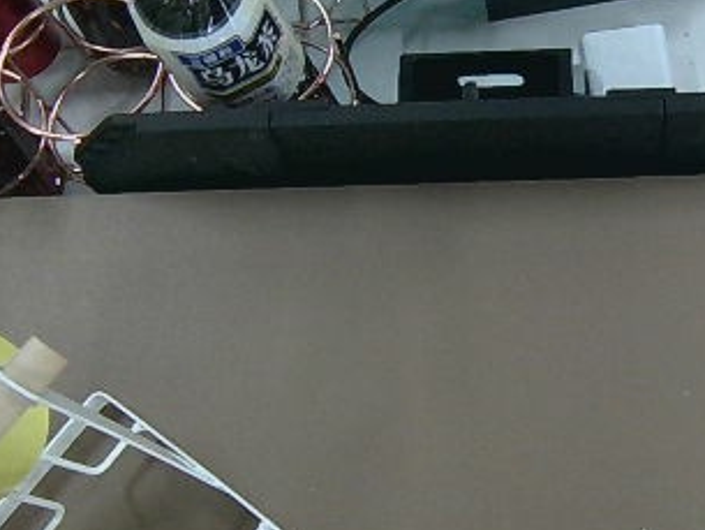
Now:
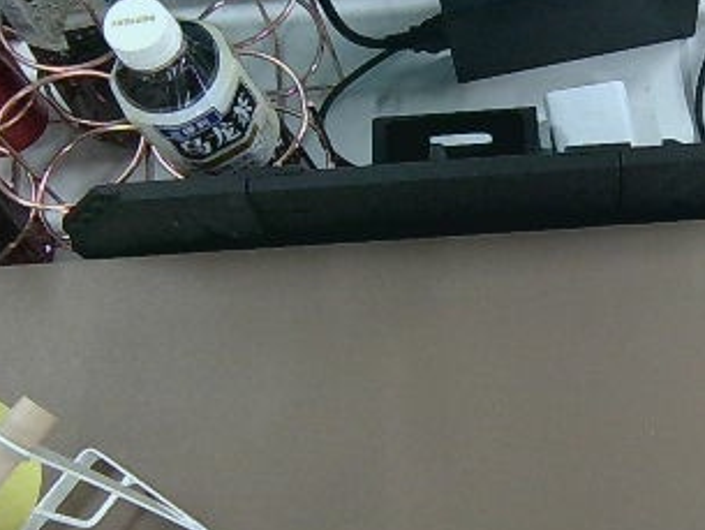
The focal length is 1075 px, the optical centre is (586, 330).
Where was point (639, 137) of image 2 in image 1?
[679, 84]
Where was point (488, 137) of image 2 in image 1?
[521, 79]
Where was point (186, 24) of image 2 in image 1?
out of view
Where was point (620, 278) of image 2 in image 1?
[657, 232]
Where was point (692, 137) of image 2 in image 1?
out of view
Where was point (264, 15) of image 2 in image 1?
out of view
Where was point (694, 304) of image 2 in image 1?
out of view
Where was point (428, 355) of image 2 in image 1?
[454, 305]
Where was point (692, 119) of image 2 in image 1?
out of view
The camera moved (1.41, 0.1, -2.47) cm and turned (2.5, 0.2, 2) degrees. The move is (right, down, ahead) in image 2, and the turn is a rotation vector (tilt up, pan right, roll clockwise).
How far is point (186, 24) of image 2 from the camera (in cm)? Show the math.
Same point in image 1: out of view, so can't triangulate
Estimated depth ~ 51.7 cm
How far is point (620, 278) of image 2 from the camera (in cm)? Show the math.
Same point in image 1: (657, 232)
Lens distortion: small
With the camera's turn undone = (657, 232) rotated by (-2.5, -0.2, -2) degrees = (650, 277)
Parallax in x = 650 - 620 = 30 px
Pixels from centre = 650 - 586 = 64 px
Depth = (focal length * move right - pixels from centre * move ahead) / parallax = (1075 * 1.41 - 64 * (-2.47)) / 30 = (1515.75 - (-158.08)) / 30 = 1673.83 / 30 = 55.8 cm
